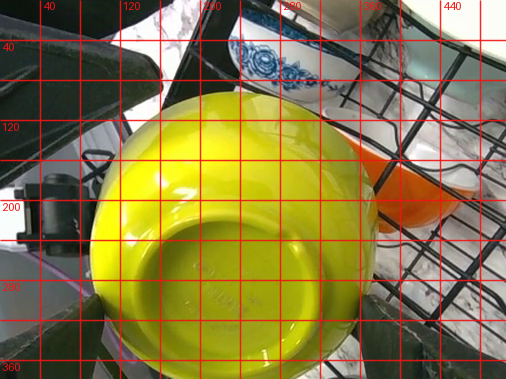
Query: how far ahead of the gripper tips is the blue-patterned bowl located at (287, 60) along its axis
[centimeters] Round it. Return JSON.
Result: {"value_cm": 23}
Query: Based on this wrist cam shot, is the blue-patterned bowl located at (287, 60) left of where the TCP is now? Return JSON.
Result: {"value": false}
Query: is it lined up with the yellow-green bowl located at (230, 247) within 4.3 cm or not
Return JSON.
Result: {"value": true}
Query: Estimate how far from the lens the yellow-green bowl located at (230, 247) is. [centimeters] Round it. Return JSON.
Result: {"value_cm": 13}
